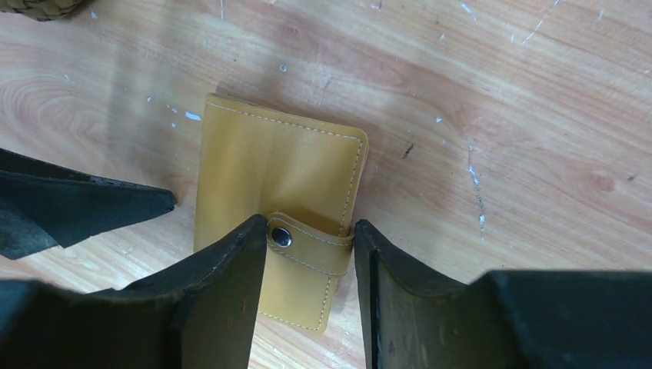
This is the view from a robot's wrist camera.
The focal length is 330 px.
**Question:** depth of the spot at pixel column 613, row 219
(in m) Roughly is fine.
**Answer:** 0.12 m

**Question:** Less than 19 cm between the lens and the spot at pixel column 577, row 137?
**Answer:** yes

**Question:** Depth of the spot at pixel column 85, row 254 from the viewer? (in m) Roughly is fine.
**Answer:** 0.22 m

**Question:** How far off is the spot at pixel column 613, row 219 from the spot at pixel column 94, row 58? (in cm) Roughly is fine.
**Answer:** 25 cm

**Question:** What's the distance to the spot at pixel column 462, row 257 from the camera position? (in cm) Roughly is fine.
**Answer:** 15 cm

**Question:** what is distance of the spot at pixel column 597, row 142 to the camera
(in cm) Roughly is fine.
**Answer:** 12 cm

